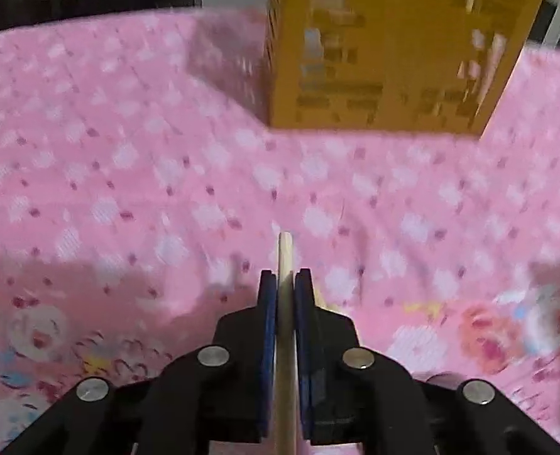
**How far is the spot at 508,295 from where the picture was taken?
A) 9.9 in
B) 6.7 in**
B)

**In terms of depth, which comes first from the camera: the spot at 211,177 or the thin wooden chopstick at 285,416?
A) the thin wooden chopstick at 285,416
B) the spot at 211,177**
A)

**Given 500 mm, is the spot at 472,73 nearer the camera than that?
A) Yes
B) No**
A)

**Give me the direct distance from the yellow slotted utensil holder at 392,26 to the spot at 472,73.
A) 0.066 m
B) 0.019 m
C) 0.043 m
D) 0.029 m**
A)

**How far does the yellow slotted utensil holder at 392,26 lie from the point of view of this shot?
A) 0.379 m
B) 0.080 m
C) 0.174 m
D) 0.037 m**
C)

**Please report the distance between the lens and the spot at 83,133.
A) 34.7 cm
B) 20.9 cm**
B)

